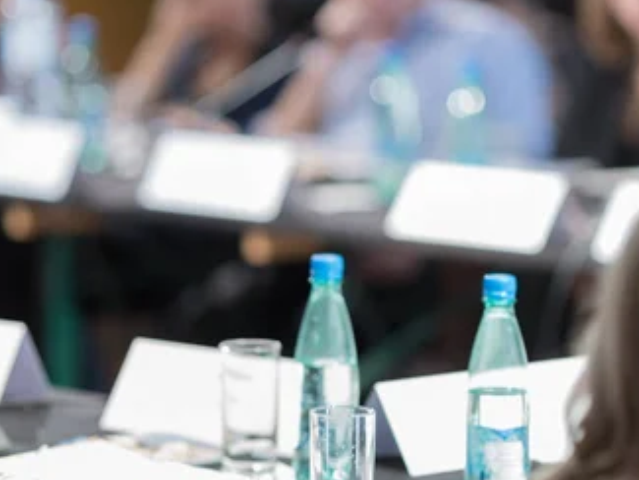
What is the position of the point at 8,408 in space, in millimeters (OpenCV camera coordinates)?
(-372, 201, 4536)

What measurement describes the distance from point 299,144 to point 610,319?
228 inches

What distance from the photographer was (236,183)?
750cm

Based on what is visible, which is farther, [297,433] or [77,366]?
[77,366]

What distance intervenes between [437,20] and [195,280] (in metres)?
0.99

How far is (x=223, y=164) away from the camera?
7.64 metres

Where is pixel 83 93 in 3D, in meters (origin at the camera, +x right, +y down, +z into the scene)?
(-0.61, -0.38, 9.72)

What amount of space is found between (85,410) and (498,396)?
94 centimetres

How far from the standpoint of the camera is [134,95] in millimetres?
10172

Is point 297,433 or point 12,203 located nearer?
point 297,433

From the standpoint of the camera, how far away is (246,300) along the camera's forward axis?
28.2 feet

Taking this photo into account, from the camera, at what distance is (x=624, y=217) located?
619cm

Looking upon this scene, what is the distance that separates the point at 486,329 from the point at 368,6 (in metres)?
5.03

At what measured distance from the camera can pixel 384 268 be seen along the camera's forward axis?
8.34 meters

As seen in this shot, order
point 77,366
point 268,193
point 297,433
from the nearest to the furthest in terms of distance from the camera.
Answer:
point 297,433 → point 268,193 → point 77,366

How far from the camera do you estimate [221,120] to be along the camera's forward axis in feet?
29.9

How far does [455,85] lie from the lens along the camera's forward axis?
28.6ft

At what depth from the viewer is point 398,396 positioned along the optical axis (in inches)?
156

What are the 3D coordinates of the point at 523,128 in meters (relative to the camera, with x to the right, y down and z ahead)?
(0.48, -0.26, 8.80)

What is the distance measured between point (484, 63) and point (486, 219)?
88.7 inches

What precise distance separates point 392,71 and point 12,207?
93 cm

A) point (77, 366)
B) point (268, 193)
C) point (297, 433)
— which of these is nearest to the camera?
point (297, 433)

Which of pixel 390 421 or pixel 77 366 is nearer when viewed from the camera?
pixel 390 421
